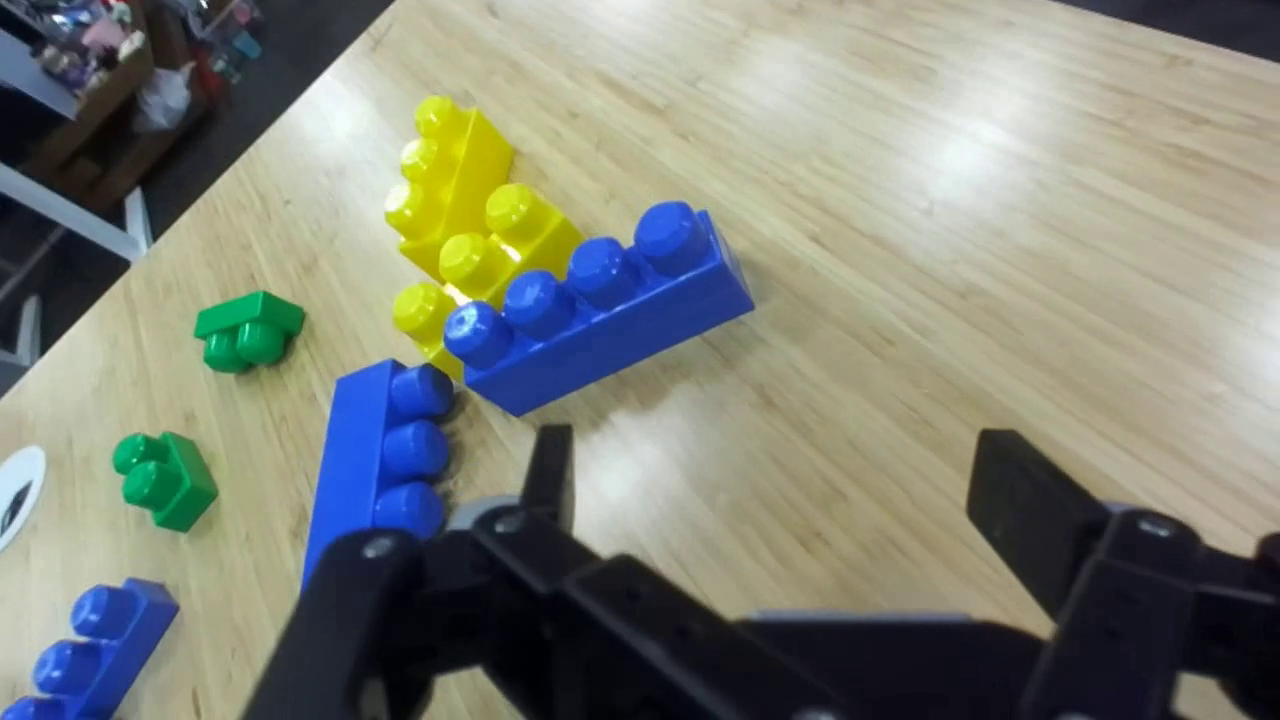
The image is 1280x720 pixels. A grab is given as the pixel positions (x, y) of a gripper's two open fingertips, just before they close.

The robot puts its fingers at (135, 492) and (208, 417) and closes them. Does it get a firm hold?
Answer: Yes

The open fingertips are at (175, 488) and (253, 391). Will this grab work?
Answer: No

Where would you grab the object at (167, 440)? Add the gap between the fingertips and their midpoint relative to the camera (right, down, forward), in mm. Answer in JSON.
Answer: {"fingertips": [[154, 530], [209, 458]], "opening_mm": 51, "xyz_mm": [-271, 77, 435]}

